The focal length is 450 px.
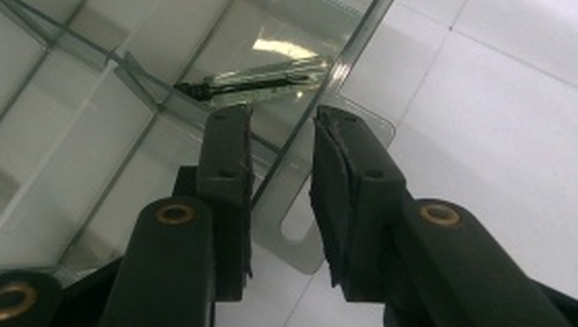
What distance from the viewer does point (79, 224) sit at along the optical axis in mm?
137

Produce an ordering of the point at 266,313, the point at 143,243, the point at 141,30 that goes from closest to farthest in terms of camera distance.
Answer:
the point at 143,243 → the point at 141,30 → the point at 266,313

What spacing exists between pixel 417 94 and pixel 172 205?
0.331 feet

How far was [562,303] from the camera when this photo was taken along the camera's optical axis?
6.6 centimetres

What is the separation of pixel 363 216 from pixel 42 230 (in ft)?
0.294

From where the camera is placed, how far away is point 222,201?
7.6cm

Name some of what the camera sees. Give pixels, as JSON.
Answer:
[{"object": "box wall", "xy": [347, 50]}]

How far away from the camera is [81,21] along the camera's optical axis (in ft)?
0.494

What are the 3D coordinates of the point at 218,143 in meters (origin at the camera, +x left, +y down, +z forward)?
(0.014, -0.004, 0.085)

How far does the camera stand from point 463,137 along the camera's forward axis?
0.480 feet

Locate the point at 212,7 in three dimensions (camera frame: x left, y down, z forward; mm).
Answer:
(25, -50, 140)

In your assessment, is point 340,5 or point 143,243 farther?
point 340,5

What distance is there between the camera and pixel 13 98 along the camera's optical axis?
14.7cm

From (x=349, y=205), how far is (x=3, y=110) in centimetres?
13.1

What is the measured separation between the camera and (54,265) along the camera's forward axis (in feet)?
0.447

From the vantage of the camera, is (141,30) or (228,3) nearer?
(141,30)

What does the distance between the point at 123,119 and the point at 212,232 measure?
7.0 cm

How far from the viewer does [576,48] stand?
0.151 meters
